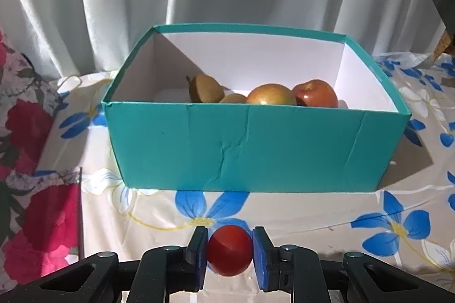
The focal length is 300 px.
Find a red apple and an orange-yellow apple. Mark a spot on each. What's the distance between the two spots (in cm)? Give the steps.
Red apple: pixel (316, 93), depth ≈ 36.7 cm
Orange-yellow apple: pixel (271, 94), depth ≈ 32.9 cm
Gap in the image plane ≈ 6.5 cm
Depth gap = 36.7 - 32.9 = 3.8 cm
Total distance = √(gap in the image plane² + depth gap²) = √(6.5² + 3.8²) = 7.5 cm
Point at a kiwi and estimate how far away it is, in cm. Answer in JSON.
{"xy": [204, 87], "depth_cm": 39.9}
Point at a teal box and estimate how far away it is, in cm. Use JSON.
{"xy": [251, 146], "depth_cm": 27.0}
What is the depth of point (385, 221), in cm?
29.1
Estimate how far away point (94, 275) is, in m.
0.077
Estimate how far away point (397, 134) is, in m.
0.258
